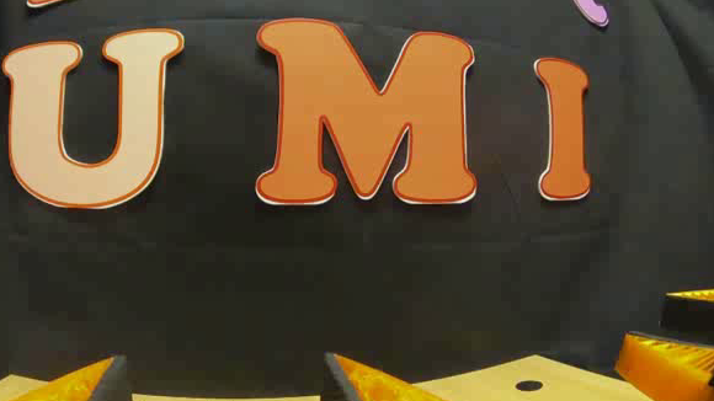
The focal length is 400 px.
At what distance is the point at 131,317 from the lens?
0.51m

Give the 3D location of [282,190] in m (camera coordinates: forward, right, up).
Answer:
(0.574, -0.109, 0.018)

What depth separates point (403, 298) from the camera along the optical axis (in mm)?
659

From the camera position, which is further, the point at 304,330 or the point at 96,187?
the point at 304,330

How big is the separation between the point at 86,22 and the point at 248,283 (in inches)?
21.75

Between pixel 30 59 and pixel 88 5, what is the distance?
144mm

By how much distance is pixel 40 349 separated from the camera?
1.476 ft

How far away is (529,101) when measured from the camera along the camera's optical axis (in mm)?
718

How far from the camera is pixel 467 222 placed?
0.69 m

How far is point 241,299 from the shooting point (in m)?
0.57

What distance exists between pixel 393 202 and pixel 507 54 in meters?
0.42

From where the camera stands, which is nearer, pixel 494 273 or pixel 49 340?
pixel 49 340

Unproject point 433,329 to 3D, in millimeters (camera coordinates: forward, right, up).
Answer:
(683, 154, -260)

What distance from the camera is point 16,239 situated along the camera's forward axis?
0.44m

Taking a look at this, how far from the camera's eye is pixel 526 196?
0.71 m

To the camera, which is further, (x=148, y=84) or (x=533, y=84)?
(x=533, y=84)

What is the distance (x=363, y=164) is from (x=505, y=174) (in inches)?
10.83

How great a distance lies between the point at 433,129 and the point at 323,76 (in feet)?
0.70

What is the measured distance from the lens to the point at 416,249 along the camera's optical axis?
2.176 ft

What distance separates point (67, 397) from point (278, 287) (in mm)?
511

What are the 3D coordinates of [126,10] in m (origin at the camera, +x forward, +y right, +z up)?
(0.485, -0.345, 0.358)
